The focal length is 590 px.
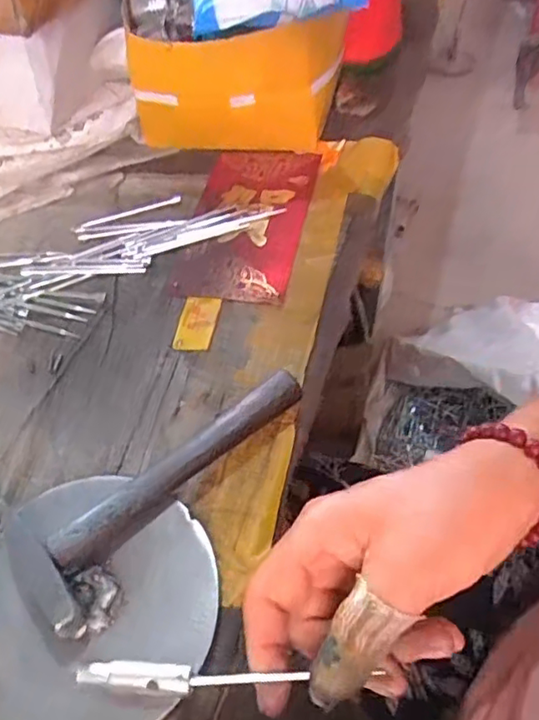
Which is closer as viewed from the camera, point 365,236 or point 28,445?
point 28,445

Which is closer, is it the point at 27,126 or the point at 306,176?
the point at 306,176

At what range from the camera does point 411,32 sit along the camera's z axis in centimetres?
70.4

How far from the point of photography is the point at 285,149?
1.675 feet

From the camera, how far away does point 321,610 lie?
0.269 m

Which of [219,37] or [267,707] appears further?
[219,37]

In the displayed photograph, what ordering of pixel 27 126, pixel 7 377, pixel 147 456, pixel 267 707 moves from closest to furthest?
pixel 267 707
pixel 147 456
pixel 7 377
pixel 27 126

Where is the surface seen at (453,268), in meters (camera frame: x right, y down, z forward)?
(0.413, -0.205, 1.384)

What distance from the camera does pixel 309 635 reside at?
0.870 ft

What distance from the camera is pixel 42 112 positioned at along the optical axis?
540 millimetres

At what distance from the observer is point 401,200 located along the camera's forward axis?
57.48 inches

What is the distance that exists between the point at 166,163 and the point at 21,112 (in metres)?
0.159

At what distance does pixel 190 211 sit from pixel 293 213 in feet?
0.268

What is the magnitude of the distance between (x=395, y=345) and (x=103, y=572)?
0.842 m

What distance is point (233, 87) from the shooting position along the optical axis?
453mm

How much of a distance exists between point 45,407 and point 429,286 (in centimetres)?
114.1

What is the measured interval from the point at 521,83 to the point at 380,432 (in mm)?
1550

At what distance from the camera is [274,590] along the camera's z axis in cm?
25.9

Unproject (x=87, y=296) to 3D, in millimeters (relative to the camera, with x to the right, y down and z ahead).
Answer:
(-128, -44, 411)

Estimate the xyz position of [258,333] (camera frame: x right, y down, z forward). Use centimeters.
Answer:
(-0.8, -1.7, 38.2)

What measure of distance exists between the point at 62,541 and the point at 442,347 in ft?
2.446

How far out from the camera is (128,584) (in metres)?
0.281

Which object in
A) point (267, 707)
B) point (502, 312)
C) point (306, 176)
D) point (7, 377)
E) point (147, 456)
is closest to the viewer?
point (267, 707)
